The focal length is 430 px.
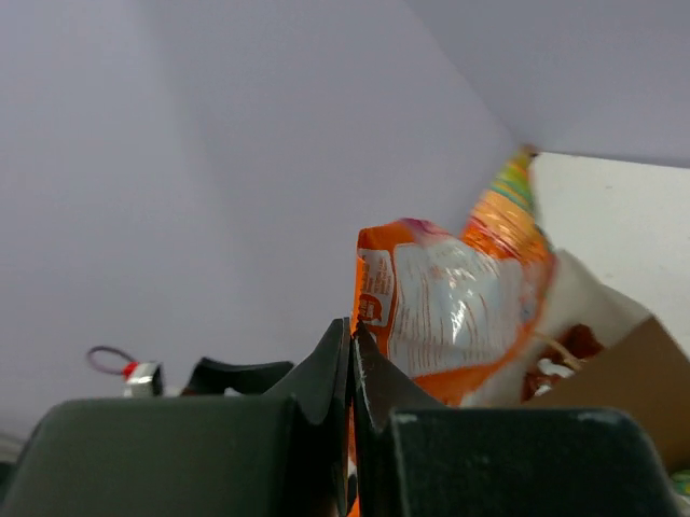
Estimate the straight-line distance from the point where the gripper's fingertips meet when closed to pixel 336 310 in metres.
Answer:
0.759

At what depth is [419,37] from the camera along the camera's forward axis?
0.790m

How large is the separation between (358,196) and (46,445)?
82.5 cm

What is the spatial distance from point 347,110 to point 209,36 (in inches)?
10.18

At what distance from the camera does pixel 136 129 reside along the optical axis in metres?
0.668

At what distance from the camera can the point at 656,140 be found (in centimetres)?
65.0

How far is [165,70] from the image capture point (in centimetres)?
65.8

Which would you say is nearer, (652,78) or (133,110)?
(652,78)

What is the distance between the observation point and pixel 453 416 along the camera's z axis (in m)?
0.033

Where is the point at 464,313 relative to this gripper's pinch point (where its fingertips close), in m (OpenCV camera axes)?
(0.046, 0.002, 0.021)

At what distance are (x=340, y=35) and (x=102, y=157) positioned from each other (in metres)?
0.446

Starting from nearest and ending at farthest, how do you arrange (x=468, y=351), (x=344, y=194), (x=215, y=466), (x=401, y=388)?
(x=215, y=466)
(x=401, y=388)
(x=468, y=351)
(x=344, y=194)

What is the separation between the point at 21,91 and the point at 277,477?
0.787 m

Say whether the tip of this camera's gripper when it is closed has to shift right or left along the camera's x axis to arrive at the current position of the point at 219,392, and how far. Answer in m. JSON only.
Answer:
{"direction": "left", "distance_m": 0.168}

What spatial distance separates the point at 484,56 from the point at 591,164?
284mm

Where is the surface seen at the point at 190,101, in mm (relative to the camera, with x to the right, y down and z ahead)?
(-265, -266, 684)

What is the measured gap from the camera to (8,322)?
0.686 meters

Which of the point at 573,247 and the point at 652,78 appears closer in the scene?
the point at 652,78

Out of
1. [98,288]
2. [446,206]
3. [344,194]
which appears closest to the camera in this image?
[98,288]

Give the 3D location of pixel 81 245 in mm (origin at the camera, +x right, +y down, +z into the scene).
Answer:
(-447, -33, 690)

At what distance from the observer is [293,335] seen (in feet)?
2.900

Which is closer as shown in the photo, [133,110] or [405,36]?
[133,110]

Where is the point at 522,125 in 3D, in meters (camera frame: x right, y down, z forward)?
(0.349, -0.290, 0.872)

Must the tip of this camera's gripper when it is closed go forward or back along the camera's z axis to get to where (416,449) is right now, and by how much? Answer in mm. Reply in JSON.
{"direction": "back", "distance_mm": 118}

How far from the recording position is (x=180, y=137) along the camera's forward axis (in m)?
0.695

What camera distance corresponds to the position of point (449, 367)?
16.4 cm

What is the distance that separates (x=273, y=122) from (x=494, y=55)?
402 mm
